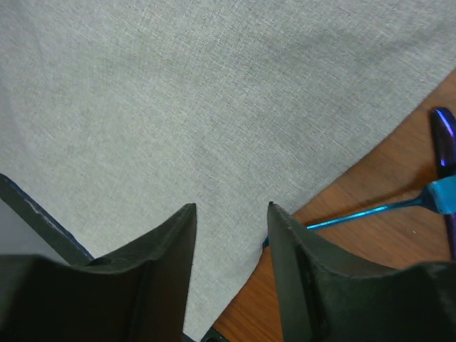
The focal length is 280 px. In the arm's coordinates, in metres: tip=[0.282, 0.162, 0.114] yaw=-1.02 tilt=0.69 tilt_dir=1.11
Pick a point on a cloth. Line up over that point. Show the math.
Cloth: pixel (144, 107)
Where the gripper would land: (279, 164)
Offset right in the image ≈ -0.135 m
Offset up in the image ≈ 0.043 m
Image right, in the arm's axes = (cos(yaw), sin(yaw)) = (cos(-1.02), sin(-1.02)) = (0.523, -0.852)
Image up, in the arm's axes = (-sin(yaw), cos(yaw)) = (0.852, 0.523)
Move = offset right × image right + offset up × image up = -0.135 × (0.523, -0.852) + 0.043 × (0.852, 0.523) = (-0.034, 0.138) m
New position = tip + move = (0.282, 0.162) + (-0.034, 0.138) = (0.248, 0.300) m
Length of the move = √((-0.034)² + 0.138²) = 0.142 m
Lined up before moving (within 0.02 m)? 0.142 ≥ 0.02, so no
